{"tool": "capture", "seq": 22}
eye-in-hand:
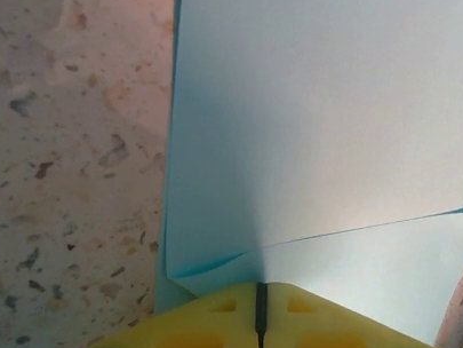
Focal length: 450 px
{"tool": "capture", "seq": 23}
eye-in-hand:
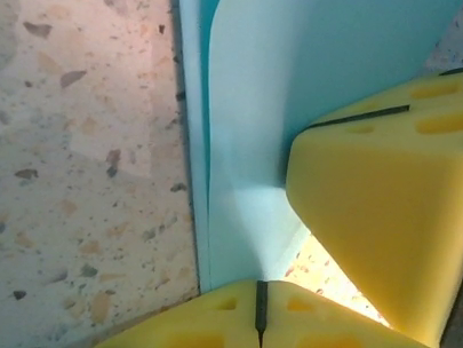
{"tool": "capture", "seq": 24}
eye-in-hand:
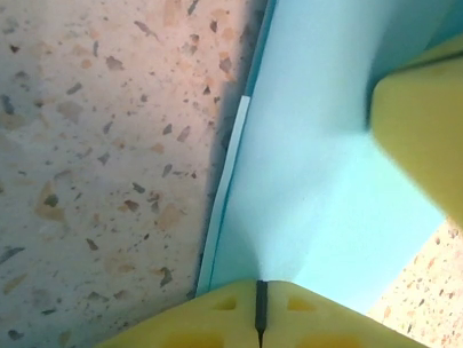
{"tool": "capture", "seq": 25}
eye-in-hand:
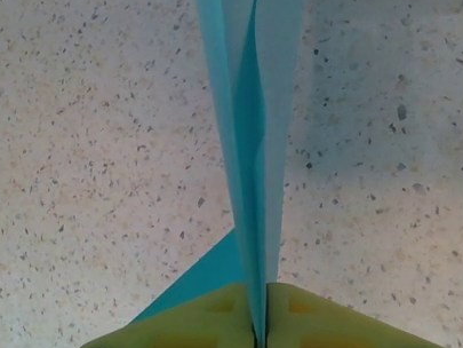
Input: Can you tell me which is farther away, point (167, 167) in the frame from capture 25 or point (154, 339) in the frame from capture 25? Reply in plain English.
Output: Point (167, 167) in the frame from capture 25 is the more distant one.
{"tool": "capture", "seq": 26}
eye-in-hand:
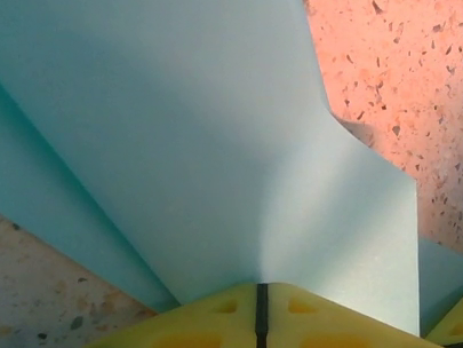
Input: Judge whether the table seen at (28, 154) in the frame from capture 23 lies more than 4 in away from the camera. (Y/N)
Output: N
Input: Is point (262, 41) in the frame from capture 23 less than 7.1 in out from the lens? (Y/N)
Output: Y
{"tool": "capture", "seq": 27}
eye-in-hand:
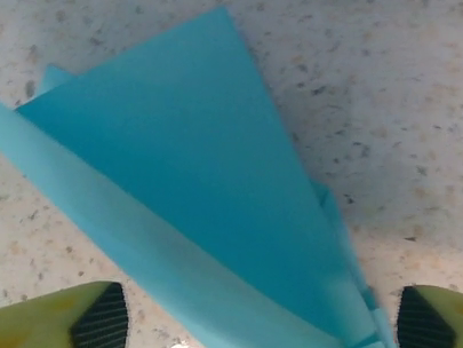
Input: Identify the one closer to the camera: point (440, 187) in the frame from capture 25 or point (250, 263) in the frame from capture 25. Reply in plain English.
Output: Should be point (250, 263) in the frame from capture 25.
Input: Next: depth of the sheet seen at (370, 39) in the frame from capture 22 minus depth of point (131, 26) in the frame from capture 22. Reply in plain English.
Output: Roughly 0.9 in farther from the camera.
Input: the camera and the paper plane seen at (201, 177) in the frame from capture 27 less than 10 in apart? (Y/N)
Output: Y
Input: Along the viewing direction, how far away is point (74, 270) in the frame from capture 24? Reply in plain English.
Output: The depth is 3.0 in.
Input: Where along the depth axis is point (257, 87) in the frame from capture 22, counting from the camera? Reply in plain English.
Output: I'd say 3.0 in.
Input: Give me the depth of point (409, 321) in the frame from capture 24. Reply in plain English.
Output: Roughly 5.2 in.
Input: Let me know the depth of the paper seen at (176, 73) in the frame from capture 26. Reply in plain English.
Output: Close to 2.9 in.
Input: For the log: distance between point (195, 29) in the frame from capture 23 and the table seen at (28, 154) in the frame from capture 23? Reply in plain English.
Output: 1.2 in
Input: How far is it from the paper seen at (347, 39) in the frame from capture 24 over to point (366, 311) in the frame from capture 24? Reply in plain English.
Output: I'd say 2.8 in.
